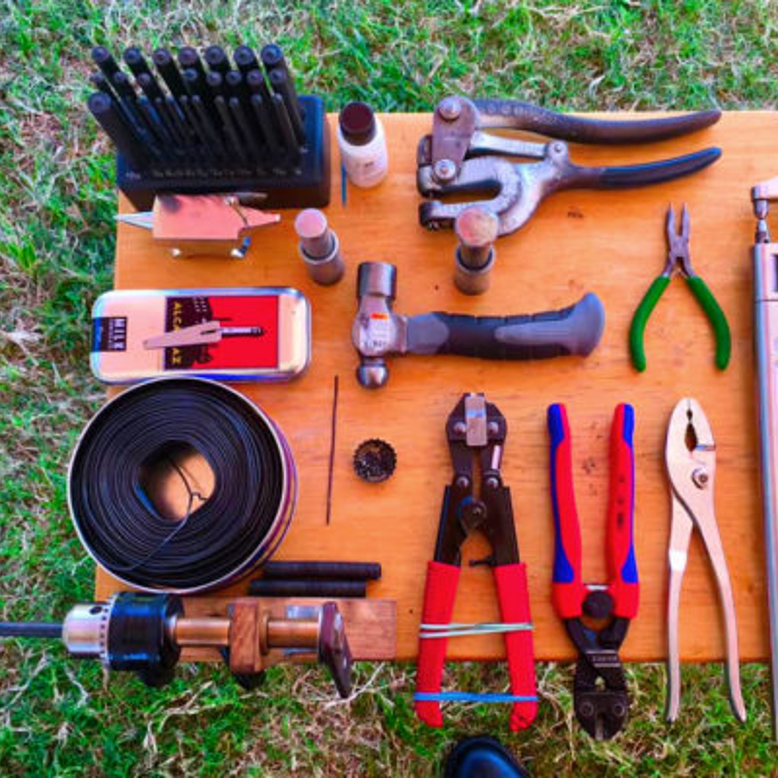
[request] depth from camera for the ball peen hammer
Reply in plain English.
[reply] The estimated depth of the ball peen hammer from the camera is 0.651 meters.
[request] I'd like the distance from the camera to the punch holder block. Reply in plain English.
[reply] From the viewpoint of this photo, the punch holder block is 0.670 meters away.
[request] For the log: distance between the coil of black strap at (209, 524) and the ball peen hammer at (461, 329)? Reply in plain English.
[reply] The straight-line distance between the coil of black strap at (209, 524) and the ball peen hammer at (461, 329) is 0.189 meters.
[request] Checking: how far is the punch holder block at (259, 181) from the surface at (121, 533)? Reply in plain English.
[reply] Measured point to point, the punch holder block at (259, 181) and the surface at (121, 533) are 0.231 meters apart.
